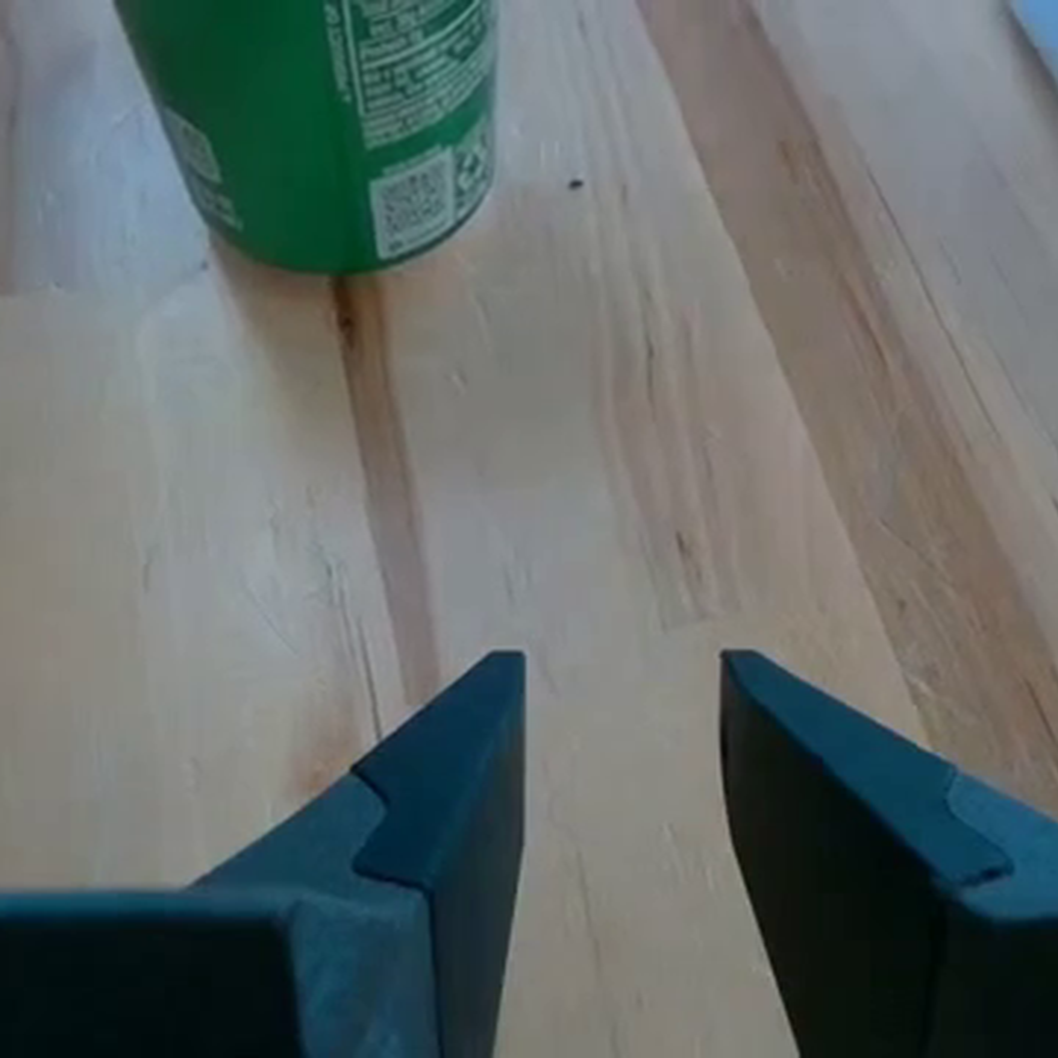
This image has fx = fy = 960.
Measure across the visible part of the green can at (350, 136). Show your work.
Real size ≈ 5.8 cm
Edges: (168, 136), (492, 136)
Apparent size = 492 − 168 = 324 px
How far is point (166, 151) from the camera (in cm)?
21.1
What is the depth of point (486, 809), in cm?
7.1
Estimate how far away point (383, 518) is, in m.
0.177
